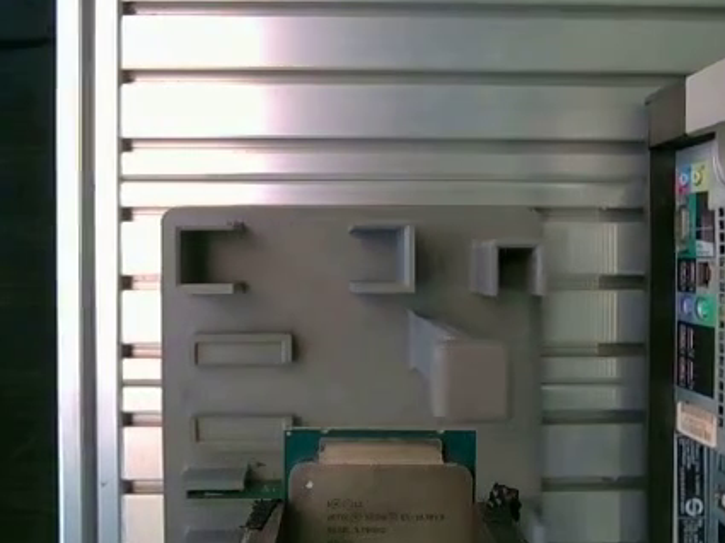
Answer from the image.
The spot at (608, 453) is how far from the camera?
Roughly 40.2 cm from the viewpoint.

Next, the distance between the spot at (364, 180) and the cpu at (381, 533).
roughly 26.1 cm

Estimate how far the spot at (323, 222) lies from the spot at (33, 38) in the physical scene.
Around 104.1 cm.

